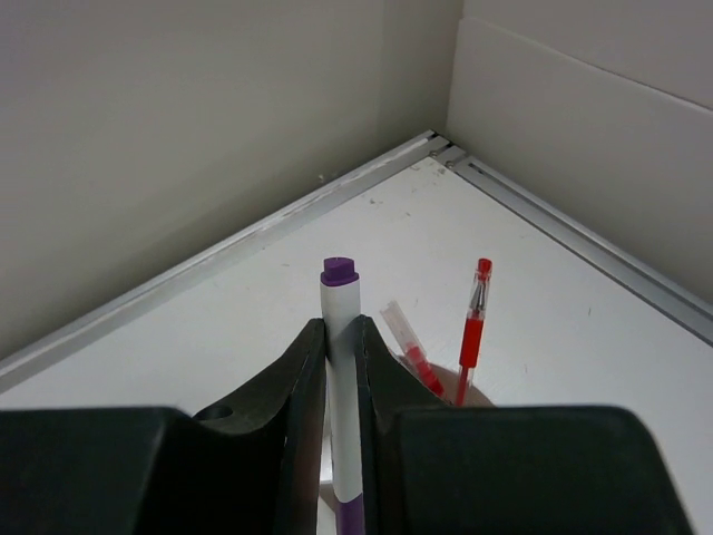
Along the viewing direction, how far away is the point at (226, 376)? 38.1 cm
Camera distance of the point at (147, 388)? 37.5 cm
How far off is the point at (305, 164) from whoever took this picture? 54.0 cm
